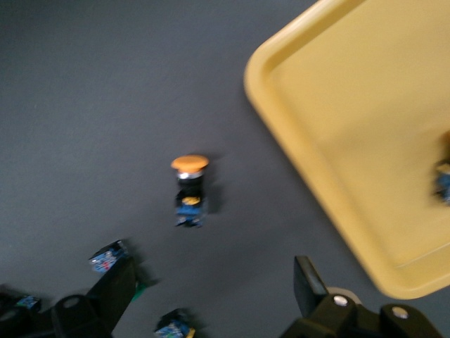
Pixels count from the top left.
**Question:** Checking: how far is the yellow-capped button at (190, 163) from my camera right now, in centimeters? A rough figure will do.
**Answer:** 30

**Question:** Please estimate the real-world length of the yellow-capped button at (190, 163), taking its longest visible dimension. Use centimeters. A rough figure will do.
**Answer:** 4

